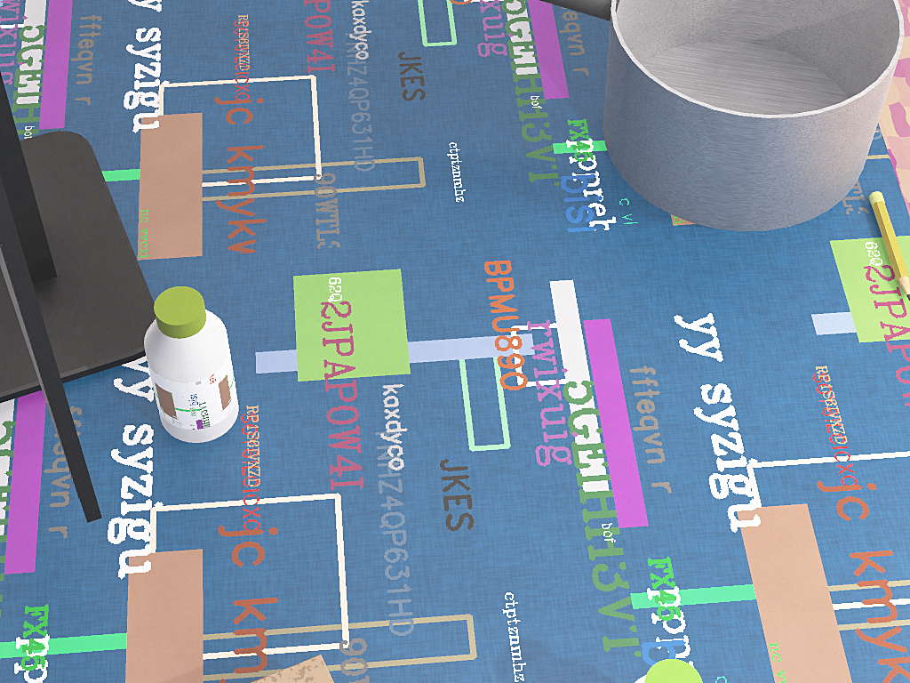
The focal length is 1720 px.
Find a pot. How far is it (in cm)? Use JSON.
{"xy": [745, 75], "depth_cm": 130.1}
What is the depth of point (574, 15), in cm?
134.7
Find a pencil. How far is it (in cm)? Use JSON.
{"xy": [890, 242], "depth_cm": 119.4}
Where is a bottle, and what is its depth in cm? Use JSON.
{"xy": [190, 367], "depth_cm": 103.9}
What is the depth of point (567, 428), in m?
1.108
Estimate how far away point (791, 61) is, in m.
1.311
